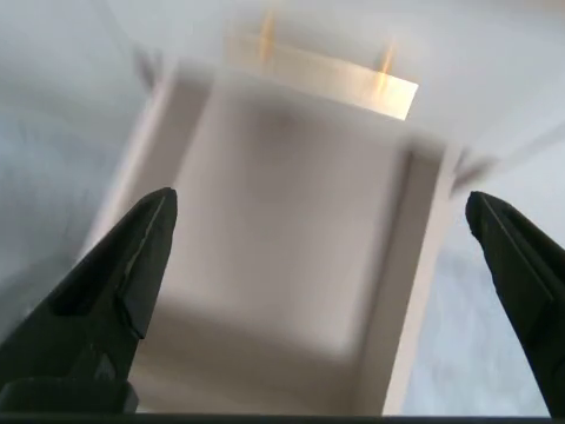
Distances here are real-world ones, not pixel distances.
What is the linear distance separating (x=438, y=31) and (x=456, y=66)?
38 mm

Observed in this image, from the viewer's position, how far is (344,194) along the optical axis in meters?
0.557

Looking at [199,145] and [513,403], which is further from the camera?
[513,403]

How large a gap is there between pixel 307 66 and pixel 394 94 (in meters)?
0.076

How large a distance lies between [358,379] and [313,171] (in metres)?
0.290

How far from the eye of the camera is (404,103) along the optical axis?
0.322 metres

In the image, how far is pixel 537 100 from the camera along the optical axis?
26.8cm

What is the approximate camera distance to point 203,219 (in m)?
0.553

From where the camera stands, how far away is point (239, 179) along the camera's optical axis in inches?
22.12

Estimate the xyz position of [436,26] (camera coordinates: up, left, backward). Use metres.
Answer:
(0.113, -0.093, -0.229)

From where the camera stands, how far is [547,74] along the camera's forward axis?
0.785 ft

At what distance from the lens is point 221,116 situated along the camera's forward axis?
22.59 inches

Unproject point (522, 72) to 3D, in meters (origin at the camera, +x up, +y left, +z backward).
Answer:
(0.092, -0.157, -0.245)

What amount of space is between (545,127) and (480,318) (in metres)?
0.663

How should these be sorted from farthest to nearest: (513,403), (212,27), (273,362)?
(513,403)
(273,362)
(212,27)

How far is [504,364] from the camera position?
0.816 meters

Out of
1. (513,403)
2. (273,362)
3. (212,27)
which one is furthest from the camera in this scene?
(513,403)

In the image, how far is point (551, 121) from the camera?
0.938 feet

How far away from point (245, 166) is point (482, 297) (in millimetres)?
633

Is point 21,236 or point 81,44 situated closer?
point 81,44

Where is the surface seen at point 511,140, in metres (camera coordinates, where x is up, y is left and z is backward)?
(0.063, -0.201, -0.329)

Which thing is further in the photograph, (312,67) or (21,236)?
(21,236)

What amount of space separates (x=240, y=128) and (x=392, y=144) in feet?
0.745
